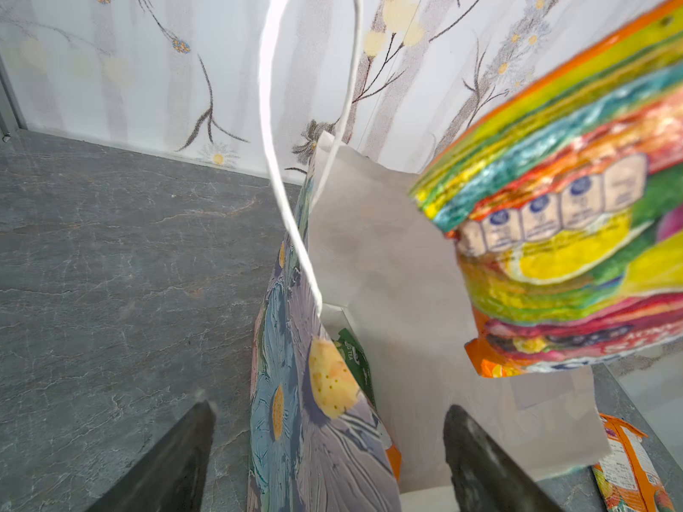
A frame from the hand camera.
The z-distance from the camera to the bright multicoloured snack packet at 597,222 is 0.071 m.
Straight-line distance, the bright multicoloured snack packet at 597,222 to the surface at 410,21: 0.554 m.
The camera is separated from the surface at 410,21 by 0.485 m.
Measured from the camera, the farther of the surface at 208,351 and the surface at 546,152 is the surface at 208,351.
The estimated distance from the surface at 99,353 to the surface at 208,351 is 0.108 m.
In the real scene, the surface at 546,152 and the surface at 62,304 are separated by 0.436 m, point to point.
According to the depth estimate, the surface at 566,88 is 0.067 m from the camera.
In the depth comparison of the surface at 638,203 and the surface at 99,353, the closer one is the surface at 638,203.
